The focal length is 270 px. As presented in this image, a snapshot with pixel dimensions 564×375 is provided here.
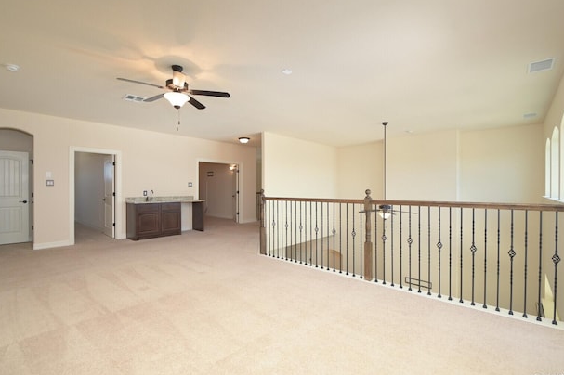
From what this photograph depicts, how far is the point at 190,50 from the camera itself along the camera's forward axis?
281 cm

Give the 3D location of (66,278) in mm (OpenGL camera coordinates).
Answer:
(-2943, -1234, -3608)

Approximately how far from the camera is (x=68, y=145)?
5578 mm

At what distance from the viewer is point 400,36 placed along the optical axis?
8.52 feet

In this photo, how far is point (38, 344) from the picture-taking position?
2098 millimetres

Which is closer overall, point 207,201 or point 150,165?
point 150,165

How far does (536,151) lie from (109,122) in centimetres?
967

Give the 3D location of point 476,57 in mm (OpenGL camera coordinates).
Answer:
(2136, 1439, -3006)

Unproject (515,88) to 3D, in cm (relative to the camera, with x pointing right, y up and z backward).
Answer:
(341, 145, -401)

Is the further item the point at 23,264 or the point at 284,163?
the point at 284,163

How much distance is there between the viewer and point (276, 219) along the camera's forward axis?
7373 millimetres

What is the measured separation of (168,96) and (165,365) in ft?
9.13

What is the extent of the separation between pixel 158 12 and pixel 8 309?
3.26 metres

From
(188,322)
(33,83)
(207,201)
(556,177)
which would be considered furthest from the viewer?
(207,201)

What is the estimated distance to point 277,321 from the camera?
2506 millimetres

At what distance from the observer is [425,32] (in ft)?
8.32

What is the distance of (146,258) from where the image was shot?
15.1 ft

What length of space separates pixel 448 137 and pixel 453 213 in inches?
76.5

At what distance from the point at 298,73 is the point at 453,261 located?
6337mm

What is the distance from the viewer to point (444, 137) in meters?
7.01

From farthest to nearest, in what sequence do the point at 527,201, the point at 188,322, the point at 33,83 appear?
the point at 527,201 > the point at 33,83 > the point at 188,322

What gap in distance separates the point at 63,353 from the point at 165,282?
4.84 ft

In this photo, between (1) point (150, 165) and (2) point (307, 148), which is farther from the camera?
(2) point (307, 148)
